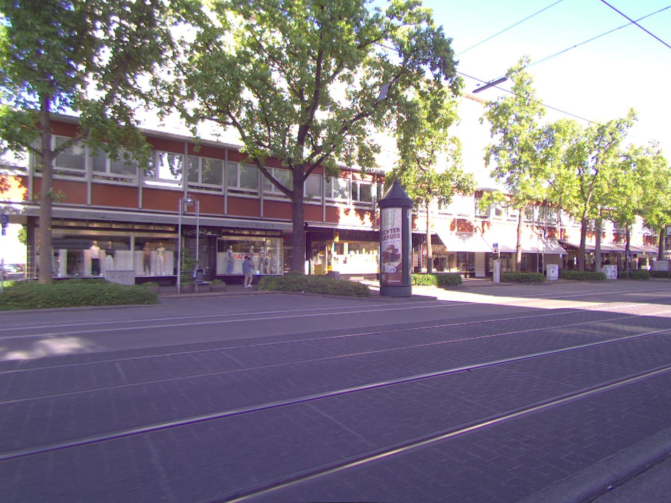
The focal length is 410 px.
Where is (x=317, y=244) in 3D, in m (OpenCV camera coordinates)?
(-1.39, -0.56, 32.25)

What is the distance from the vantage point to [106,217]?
2265 cm

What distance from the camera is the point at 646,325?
9.37m

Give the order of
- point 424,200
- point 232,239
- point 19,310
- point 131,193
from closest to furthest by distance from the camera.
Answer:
point 19,310 → point 131,193 → point 424,200 → point 232,239

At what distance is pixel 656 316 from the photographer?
34.6ft

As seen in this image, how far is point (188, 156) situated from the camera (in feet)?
76.3

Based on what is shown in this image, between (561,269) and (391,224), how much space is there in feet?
89.4

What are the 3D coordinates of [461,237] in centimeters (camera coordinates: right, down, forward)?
(1096, -120, 3553)

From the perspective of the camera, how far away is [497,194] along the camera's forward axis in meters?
31.7

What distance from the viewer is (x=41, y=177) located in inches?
763

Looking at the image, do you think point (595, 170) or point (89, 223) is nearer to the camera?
point (89, 223)

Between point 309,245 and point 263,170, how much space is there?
11.9 m

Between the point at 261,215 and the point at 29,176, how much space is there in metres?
11.4

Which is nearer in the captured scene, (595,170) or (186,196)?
(186,196)

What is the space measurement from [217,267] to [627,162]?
37.7 metres

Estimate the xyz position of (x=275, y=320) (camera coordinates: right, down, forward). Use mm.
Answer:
(-1565, 1735, 10875)

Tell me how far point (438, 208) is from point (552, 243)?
16.2 metres

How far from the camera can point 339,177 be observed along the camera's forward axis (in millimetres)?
29044

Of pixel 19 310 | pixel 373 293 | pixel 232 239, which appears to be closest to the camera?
pixel 19 310

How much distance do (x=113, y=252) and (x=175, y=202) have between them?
477cm

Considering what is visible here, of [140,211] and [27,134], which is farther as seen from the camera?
[140,211]

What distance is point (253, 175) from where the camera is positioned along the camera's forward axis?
25.5m

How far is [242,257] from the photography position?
1106 inches
